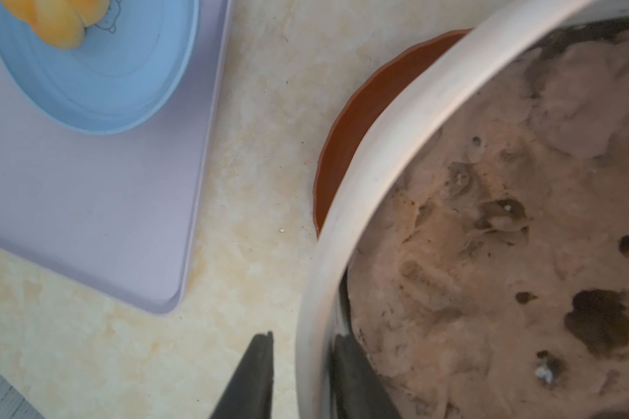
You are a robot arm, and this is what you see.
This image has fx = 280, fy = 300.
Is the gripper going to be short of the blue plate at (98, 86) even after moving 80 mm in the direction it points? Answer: yes
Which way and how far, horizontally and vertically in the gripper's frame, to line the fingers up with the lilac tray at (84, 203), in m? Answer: left by 0.201 m / down by 0.056 m
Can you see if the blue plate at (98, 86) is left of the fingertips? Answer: yes
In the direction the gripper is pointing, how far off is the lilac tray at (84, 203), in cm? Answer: 17.1 cm
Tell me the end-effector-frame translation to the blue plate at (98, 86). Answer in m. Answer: left by 0.162 m / up by 0.046 m / forward by 0.181 m
